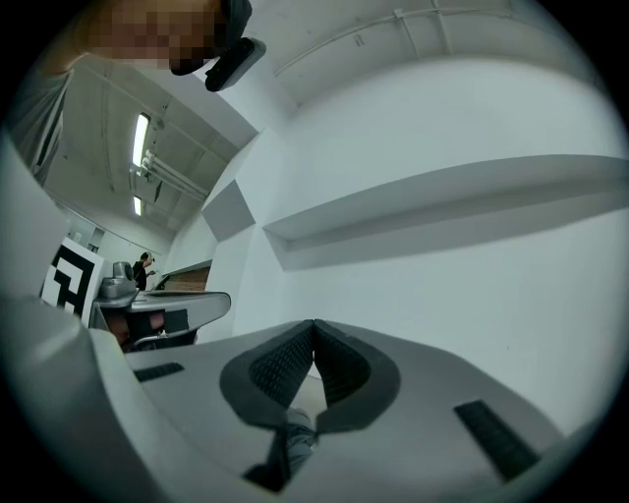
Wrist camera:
<question>Give the 3D distance separating pixel (190, 265) and pixel (194, 298).
(1) 2.940 m (2) 1.558 m</question>
<answer>(2) 1.558 m</answer>
<question>how far is pixel (217, 172) from pixel (353, 181) in real life
(1) 2.615 m (2) 4.997 m (3) 9.550 m</question>
<answer>(1) 2.615 m</answer>
<question>How far into the scene is pixel (413, 195), counting from the camera?
(1) 0.358 m (2) 0.569 m</question>
<answer>(1) 0.358 m</answer>
<question>Find the distance between pixel (217, 172) and the camera.
(1) 1.163 m (2) 2.040 m</question>
<answer>(2) 2.040 m</answer>
<question>Out of pixel (257, 263) and pixel (190, 265), which one is the farther away?
(1) pixel (257, 263) (2) pixel (190, 265)</question>
<answer>(2) pixel (190, 265)</answer>
